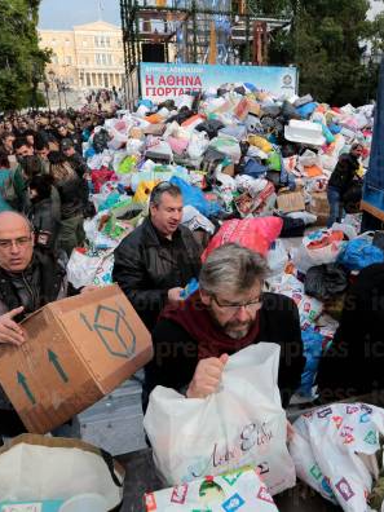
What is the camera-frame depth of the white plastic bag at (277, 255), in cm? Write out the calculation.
Opposite edges: (277, 239), (277, 275)
True size across the view: about 32.9 cm
Size in the image = 275 - 239 = 36 px
Focal length: about 440 px
Distance = focal length * true size / size in the image = 440 * 32.9 / 36 = 402.1 cm
